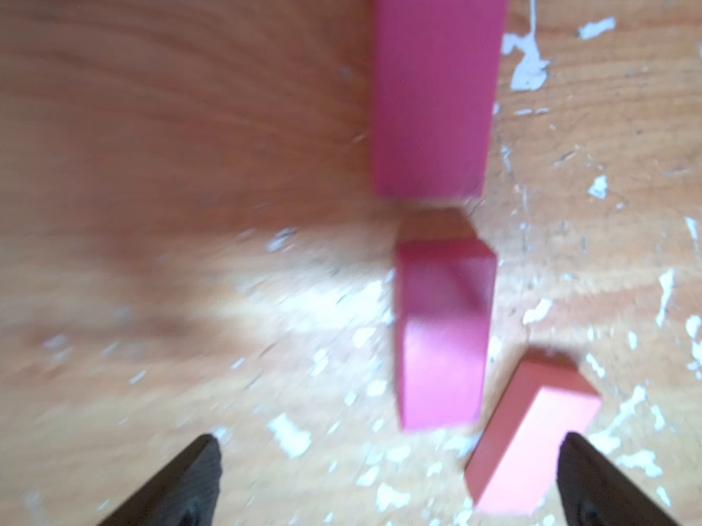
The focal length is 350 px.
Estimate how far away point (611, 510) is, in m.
0.07
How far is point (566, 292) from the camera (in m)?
0.12
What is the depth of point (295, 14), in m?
0.08
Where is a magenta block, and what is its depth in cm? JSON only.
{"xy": [440, 4], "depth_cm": 7.3}
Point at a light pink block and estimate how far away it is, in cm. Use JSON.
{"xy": [550, 404], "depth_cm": 12.4}
